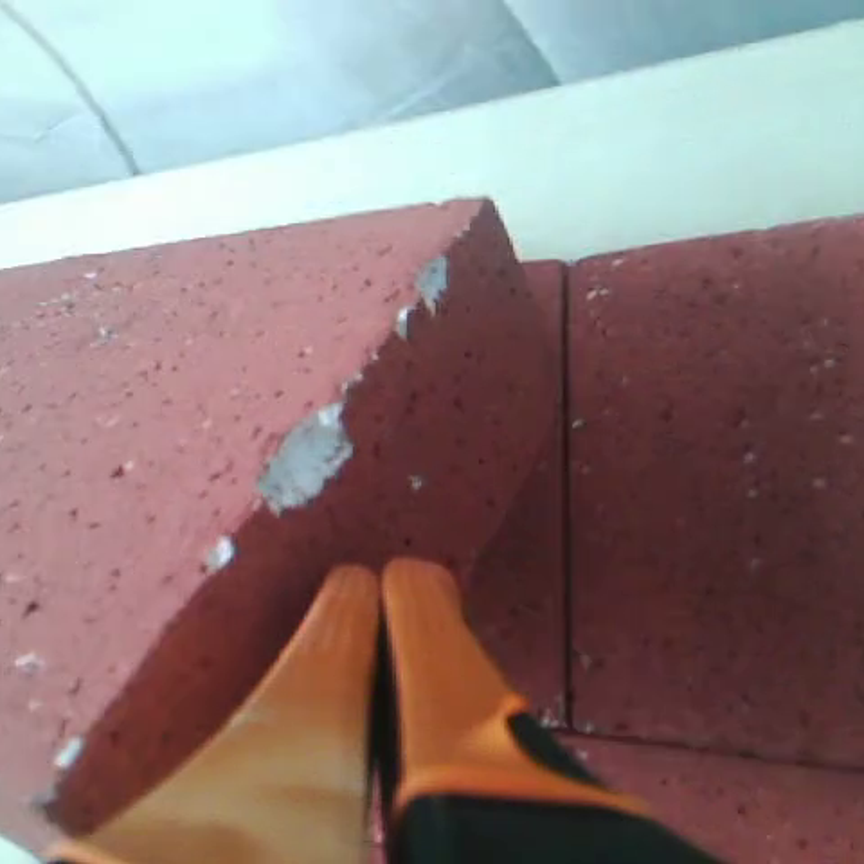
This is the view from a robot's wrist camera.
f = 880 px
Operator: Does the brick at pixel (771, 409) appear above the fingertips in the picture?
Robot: yes
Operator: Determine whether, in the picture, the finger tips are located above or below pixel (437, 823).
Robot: above
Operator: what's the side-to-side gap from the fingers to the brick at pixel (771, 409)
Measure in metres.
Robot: 0.085 metres to the right
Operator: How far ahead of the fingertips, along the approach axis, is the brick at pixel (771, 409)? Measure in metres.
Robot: approx. 0.079 metres
